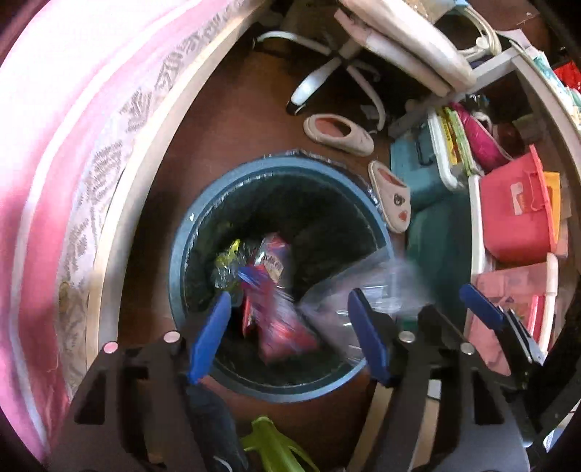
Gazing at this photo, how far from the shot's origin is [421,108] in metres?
0.609

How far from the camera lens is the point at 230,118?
537 millimetres

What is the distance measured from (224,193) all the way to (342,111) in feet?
2.303

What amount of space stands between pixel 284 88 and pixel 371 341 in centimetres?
76.9

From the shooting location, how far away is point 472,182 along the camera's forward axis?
1.459 feet

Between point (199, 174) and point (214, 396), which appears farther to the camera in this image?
point (199, 174)

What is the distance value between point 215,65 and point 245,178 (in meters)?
0.338

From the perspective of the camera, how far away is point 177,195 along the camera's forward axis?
0.457 metres

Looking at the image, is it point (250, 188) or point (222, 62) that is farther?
point (222, 62)

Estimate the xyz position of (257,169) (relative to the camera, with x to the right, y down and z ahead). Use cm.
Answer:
(-3.3, -7.1, 22.4)

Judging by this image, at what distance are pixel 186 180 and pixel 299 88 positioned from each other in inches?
15.98

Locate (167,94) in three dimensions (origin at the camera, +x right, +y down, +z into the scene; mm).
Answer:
(-171, -201, 234)

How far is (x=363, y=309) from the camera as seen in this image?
3.83 inches

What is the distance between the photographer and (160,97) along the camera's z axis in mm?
218

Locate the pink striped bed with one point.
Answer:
(55, 153)

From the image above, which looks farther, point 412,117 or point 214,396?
point 412,117

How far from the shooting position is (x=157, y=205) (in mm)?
435

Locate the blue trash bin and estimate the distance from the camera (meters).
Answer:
[182, 261], 0.181 meters

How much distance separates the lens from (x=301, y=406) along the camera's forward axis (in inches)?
19.07

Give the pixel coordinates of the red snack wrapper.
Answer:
[280, 323]
